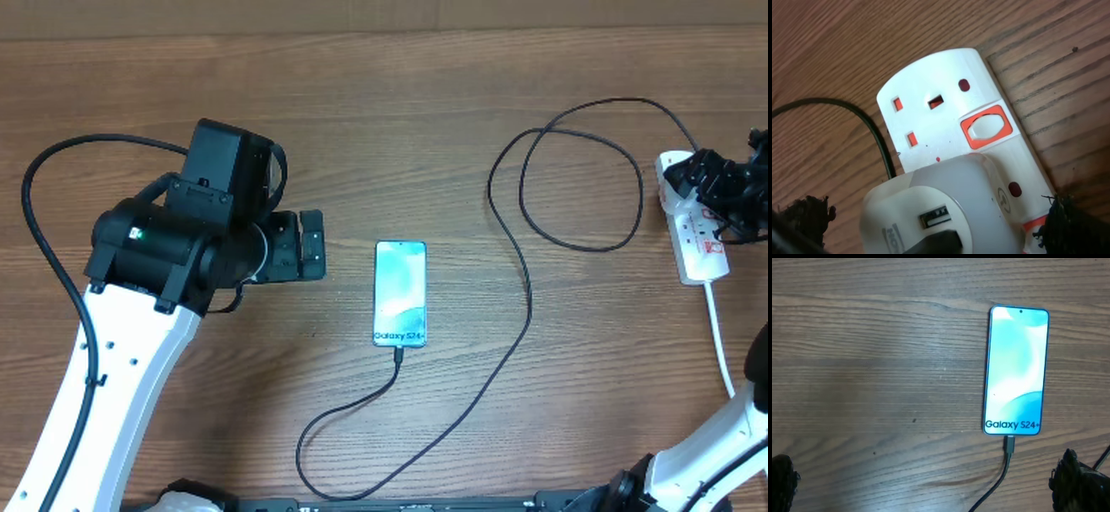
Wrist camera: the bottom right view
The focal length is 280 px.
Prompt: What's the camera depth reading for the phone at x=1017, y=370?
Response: I'd estimate 33.9cm.

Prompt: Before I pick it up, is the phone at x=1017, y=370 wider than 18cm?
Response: No.

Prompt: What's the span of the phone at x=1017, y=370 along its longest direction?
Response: My estimate is 15.6cm.

